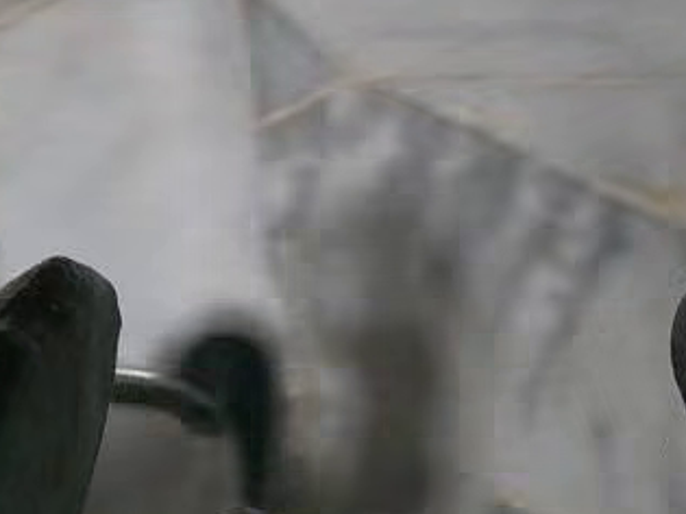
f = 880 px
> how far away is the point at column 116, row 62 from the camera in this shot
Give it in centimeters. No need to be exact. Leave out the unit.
66
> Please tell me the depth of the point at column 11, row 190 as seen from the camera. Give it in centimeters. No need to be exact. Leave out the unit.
65
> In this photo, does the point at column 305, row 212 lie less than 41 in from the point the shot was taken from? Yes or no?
Yes
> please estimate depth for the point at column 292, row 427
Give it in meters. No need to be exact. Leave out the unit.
0.65
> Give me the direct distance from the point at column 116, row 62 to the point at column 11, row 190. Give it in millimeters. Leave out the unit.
123
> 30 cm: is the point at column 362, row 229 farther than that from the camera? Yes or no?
Yes
